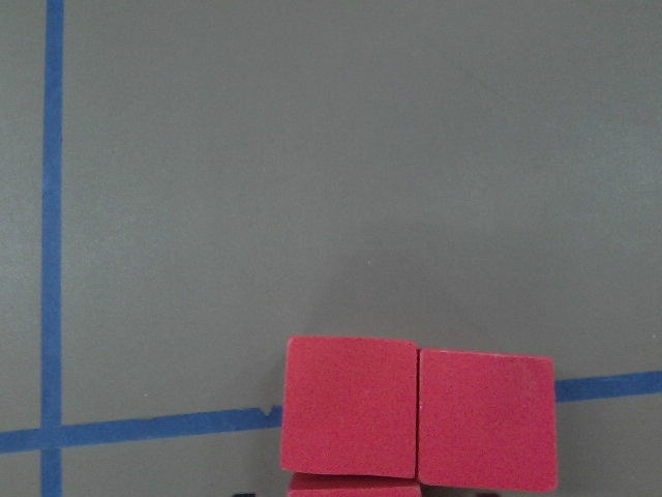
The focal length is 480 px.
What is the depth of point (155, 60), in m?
0.262
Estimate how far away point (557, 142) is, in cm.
24.9
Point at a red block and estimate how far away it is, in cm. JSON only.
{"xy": [350, 387], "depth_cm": 18.8}
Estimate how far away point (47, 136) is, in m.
0.254
